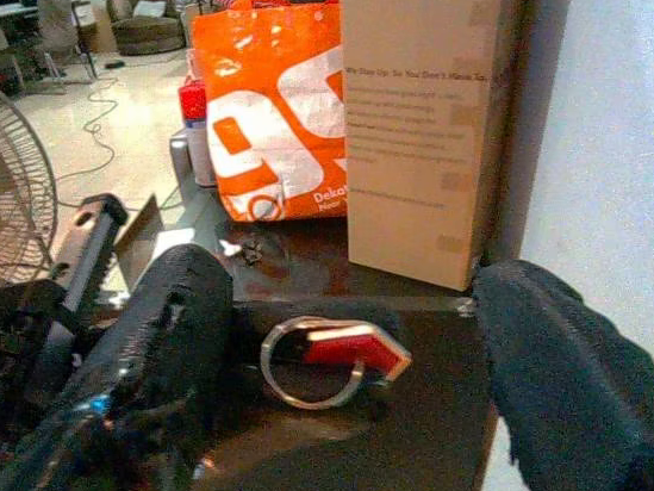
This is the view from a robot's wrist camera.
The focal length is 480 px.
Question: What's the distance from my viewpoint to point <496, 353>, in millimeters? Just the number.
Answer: 89

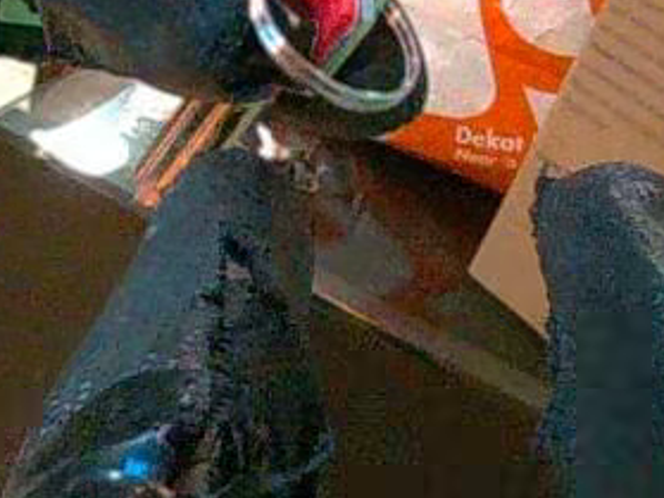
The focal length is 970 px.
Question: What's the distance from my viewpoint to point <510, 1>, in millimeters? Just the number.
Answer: 691

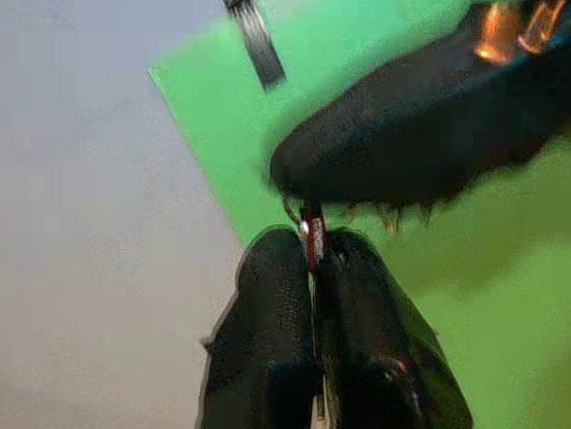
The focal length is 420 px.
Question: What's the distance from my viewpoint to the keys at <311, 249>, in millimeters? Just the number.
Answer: 89

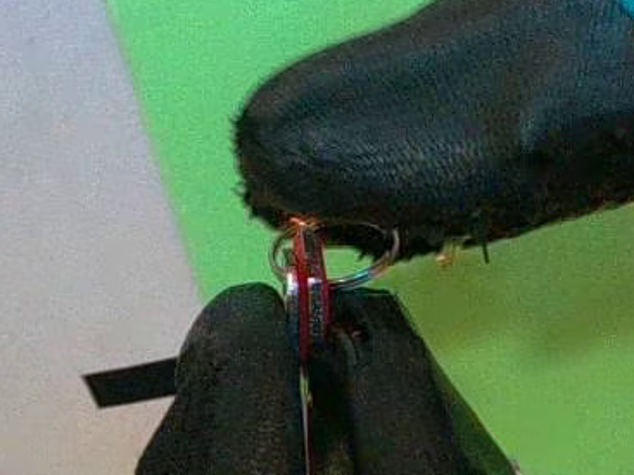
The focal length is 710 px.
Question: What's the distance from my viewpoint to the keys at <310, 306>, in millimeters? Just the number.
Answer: 85

